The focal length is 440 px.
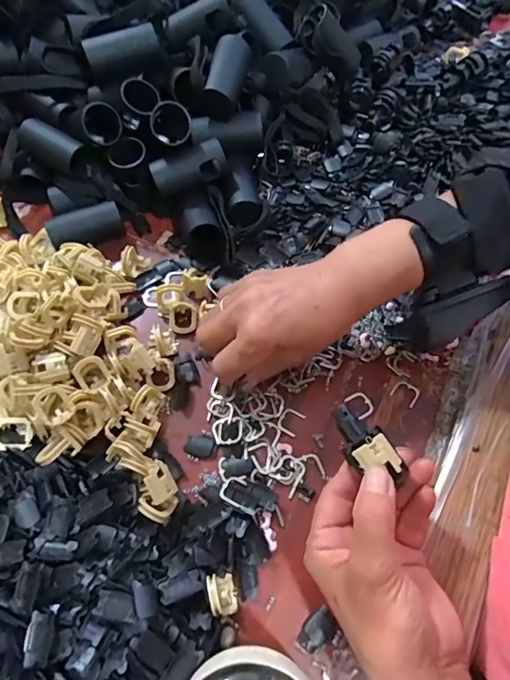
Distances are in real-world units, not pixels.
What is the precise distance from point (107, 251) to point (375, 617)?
33.0cm

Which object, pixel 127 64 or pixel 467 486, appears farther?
pixel 127 64

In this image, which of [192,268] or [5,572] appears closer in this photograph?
[5,572]

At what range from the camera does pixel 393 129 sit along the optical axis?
408 mm

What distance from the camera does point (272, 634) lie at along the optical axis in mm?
260

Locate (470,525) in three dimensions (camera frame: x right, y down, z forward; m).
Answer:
(0.133, 0.115, 0.273)

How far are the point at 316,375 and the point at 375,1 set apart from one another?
442 mm

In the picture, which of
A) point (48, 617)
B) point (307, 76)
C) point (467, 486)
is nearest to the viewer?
point (48, 617)

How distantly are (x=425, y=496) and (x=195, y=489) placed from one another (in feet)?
0.476

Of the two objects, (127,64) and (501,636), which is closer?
(501,636)

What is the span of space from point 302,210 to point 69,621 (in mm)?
331

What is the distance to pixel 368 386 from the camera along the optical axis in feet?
1.086

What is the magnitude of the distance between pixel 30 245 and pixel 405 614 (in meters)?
0.366

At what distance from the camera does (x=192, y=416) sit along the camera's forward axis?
0.322 metres

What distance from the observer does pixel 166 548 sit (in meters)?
0.271

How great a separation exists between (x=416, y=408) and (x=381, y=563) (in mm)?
143

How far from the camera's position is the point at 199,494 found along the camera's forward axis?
29.5 centimetres

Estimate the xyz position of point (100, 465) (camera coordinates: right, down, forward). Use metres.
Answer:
(-0.103, 0.083, 0.292)

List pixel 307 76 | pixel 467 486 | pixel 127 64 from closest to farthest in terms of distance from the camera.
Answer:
pixel 467 486
pixel 127 64
pixel 307 76

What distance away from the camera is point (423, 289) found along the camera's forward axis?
11.34 inches

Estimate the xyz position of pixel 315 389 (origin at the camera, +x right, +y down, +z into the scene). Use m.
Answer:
(0.045, 0.037, 0.331)

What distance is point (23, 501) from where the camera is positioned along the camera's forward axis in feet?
0.879

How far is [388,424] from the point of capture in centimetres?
31.9
